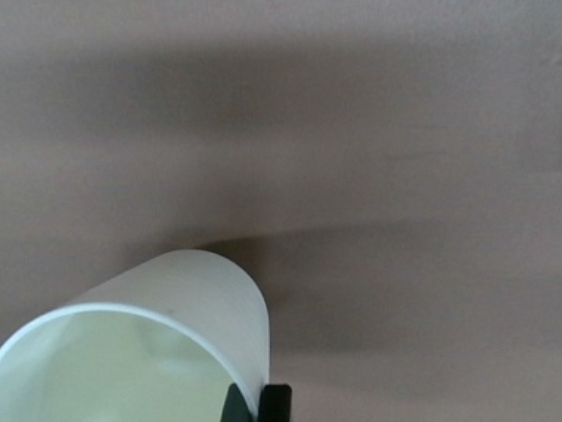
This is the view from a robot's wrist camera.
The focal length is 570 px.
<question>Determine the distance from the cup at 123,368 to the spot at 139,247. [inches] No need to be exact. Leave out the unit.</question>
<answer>2</answer>
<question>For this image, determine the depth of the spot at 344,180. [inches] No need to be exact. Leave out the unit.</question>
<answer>8</answer>
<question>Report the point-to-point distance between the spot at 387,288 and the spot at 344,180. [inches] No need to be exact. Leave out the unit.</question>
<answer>2</answer>
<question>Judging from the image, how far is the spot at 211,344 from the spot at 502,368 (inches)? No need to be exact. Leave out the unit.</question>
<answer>5</answer>
